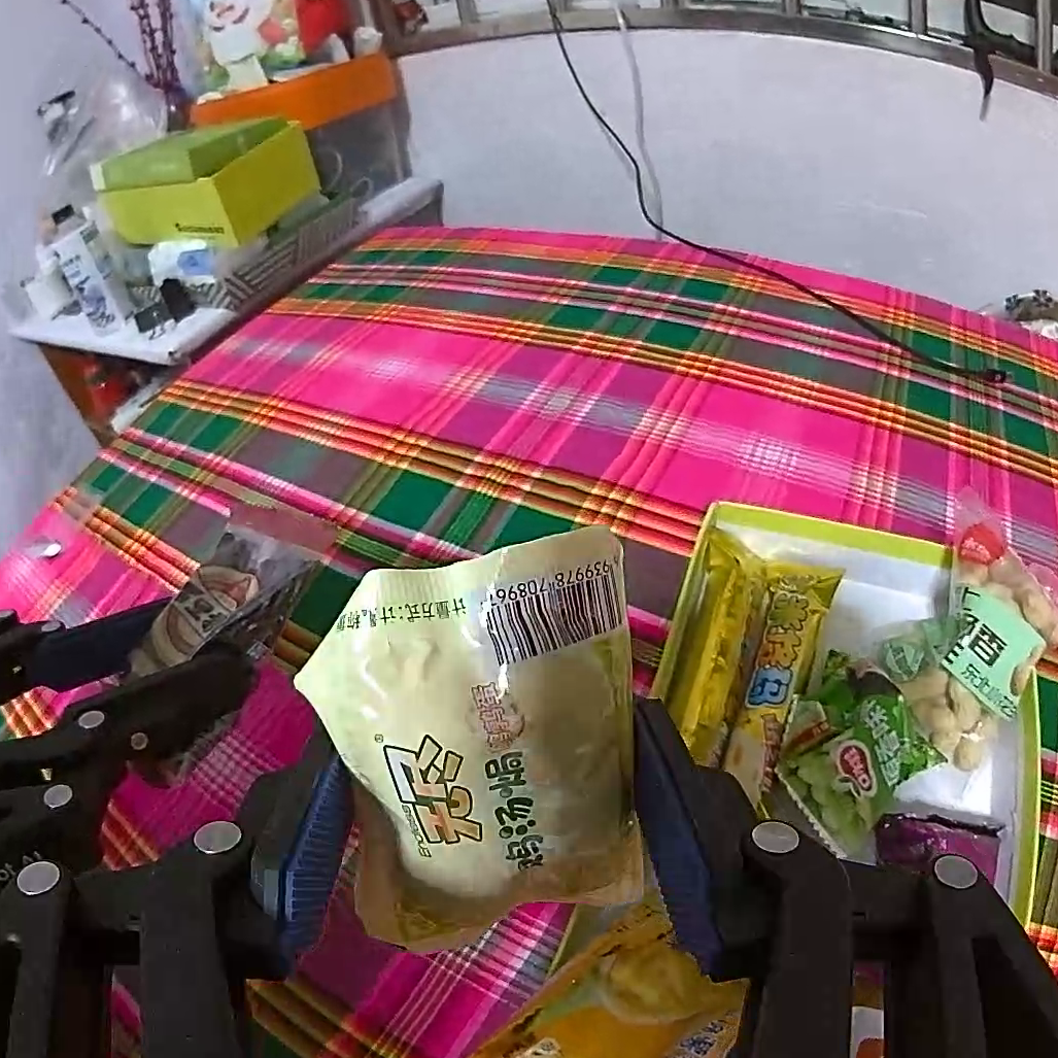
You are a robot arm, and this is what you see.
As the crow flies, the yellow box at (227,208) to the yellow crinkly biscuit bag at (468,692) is 65.8 cm.
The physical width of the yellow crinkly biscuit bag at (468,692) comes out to 4.8 cm.
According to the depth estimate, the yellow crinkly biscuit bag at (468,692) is 9.4 cm from the camera.
